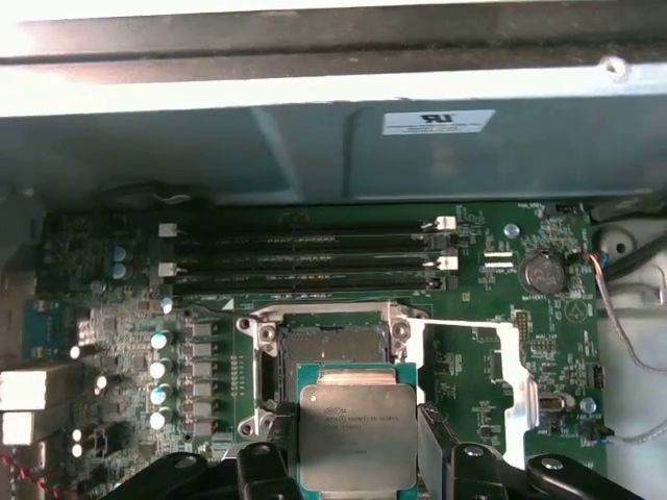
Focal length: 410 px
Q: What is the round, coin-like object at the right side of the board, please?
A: It is a coin-cell battery in its holder.
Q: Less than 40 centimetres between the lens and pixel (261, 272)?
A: Yes
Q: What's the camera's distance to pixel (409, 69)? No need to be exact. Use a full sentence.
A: The picture puts pixel (409, 69) at a depth of 8 centimetres.
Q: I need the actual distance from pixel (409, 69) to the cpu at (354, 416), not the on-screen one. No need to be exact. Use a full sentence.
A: Going straight from pixel (409, 69) to the cpu at (354, 416) covers 11 centimetres.
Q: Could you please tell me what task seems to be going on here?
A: Installing or removing a computer processor
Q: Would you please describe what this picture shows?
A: A gripper holds a silver-topped processor near an open socket on a green motherboard inside a computer case, with memory slots and cables nearby.
